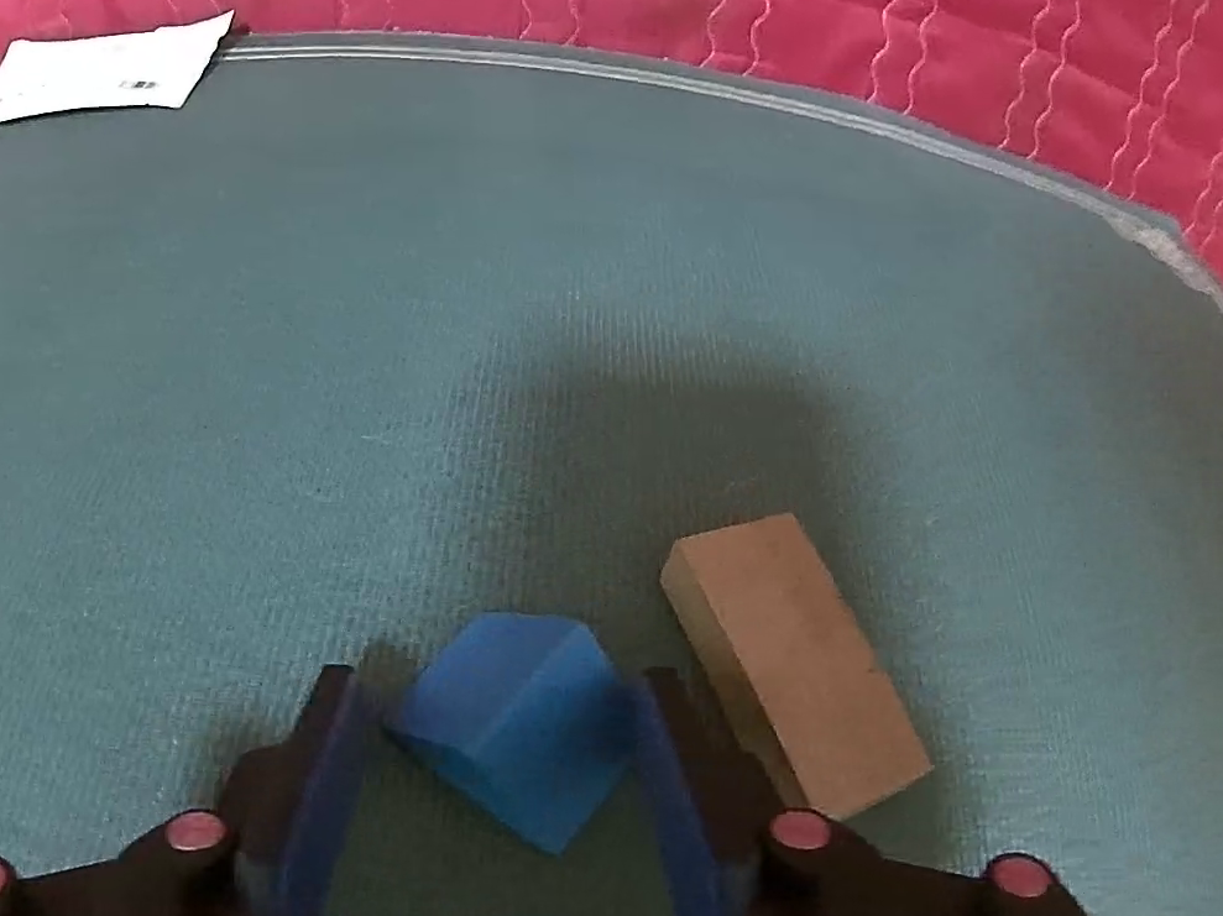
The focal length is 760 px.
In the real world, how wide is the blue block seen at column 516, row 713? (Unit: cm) About 3.6 cm.
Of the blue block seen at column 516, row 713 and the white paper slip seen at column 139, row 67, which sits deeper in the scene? That would be the white paper slip.
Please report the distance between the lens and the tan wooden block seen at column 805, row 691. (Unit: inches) Around 4.8 in.
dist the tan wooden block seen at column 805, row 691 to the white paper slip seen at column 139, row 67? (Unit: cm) Around 37.9 cm.
